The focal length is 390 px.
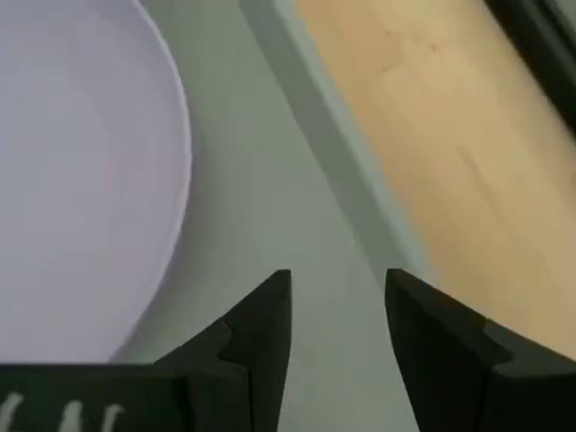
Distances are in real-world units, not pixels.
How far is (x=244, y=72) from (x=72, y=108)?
91 millimetres

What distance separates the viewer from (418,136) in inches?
8.41

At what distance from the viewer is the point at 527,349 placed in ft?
0.200

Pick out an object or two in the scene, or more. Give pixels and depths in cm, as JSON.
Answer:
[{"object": "tray floor", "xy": [262, 143], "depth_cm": 20.9}]

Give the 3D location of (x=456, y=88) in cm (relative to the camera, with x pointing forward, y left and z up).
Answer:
(22.0, -9.7, 7.4)

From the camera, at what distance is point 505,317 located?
193 mm

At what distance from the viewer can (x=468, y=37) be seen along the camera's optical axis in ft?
0.744

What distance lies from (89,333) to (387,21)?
231mm

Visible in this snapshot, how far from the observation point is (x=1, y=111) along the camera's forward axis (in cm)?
20.7

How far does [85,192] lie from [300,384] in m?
0.142

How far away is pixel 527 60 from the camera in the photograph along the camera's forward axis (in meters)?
0.224

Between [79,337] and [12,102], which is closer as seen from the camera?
[79,337]

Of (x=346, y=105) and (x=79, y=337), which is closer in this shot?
(x=79, y=337)

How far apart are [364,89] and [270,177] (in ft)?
0.241

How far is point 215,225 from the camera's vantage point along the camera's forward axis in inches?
7.88

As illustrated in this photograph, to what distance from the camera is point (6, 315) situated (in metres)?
0.185

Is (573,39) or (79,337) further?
(573,39)

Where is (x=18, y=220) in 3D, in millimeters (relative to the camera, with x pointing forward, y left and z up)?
(195, 134, -2)
